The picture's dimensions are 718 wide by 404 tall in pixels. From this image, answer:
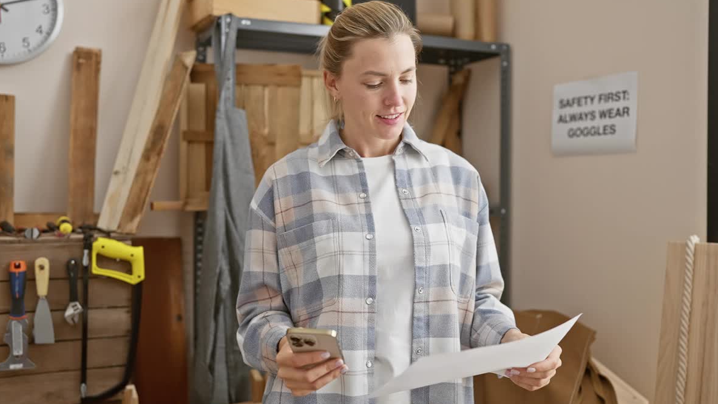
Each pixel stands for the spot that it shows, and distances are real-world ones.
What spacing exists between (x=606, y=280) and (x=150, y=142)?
165 centimetres

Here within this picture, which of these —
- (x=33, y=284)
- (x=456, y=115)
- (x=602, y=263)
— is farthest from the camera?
(x=456, y=115)

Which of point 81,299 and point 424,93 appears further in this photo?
point 424,93

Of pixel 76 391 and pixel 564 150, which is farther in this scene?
pixel 564 150

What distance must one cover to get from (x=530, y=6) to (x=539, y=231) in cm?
90

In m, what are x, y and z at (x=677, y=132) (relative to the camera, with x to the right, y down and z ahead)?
(1.00, -0.22, 2.23)

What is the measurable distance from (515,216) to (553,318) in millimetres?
586

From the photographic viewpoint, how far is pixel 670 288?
189 centimetres

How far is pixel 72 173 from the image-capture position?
8.34 feet

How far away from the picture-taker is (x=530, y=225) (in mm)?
2885

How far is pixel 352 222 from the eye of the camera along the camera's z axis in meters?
1.32

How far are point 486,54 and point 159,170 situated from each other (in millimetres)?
1417

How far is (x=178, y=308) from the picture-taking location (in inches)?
106

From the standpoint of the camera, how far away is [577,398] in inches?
83.8

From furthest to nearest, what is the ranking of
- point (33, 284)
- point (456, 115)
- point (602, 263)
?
point (456, 115) → point (602, 263) → point (33, 284)

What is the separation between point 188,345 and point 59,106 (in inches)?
39.3

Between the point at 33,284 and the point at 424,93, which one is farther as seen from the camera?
the point at 424,93

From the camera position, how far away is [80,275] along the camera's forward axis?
222cm

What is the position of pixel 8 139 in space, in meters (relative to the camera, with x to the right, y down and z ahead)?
(-1.19, -0.21, 2.45)

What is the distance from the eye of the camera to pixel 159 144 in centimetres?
245

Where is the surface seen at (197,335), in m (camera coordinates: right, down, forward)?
(-0.57, 0.47, 2.52)

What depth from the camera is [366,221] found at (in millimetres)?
1329

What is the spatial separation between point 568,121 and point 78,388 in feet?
6.26
